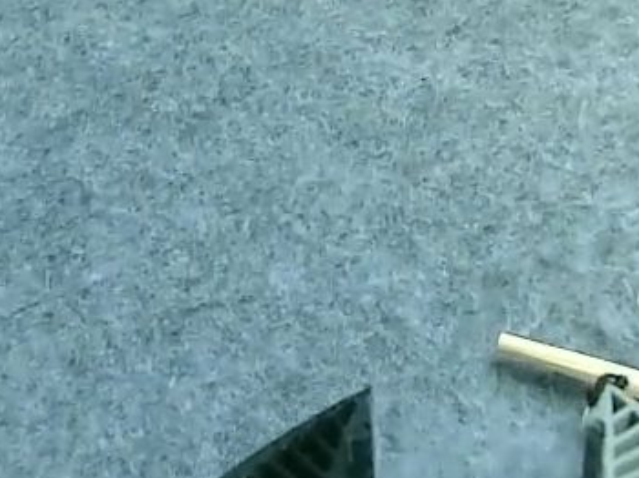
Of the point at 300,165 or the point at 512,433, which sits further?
the point at 300,165

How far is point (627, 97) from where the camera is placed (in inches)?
7.61

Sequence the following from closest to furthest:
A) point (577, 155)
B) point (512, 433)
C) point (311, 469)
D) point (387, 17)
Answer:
point (311, 469) < point (512, 433) < point (577, 155) < point (387, 17)

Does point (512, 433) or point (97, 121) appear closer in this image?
point (512, 433)

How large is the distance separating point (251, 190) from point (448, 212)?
0.050 metres

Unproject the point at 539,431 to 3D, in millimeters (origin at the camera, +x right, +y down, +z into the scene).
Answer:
(46, 41, 169)

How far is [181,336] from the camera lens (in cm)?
19.9

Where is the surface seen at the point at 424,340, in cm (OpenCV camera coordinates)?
(2.4, 2.3, 18.3)

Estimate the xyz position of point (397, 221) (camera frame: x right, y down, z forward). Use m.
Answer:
(0.019, -0.004, 0.196)

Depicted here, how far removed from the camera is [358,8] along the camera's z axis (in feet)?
0.732

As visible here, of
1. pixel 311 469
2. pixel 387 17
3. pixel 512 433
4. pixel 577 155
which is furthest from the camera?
pixel 387 17

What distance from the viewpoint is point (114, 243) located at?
0.214 meters

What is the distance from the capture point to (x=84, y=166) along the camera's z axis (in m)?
0.225

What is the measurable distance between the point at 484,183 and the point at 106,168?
99 mm

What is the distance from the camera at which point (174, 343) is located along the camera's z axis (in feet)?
0.651

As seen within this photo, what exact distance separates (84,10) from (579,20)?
0.452 ft

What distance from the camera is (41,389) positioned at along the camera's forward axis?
7.97 inches

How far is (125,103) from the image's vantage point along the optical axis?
23.0 centimetres

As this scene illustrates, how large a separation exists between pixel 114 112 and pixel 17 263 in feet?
0.154

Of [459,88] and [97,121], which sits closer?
[459,88]

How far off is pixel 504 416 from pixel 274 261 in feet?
0.218

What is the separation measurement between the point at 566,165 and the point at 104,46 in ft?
0.432

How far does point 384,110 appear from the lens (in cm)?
20.9
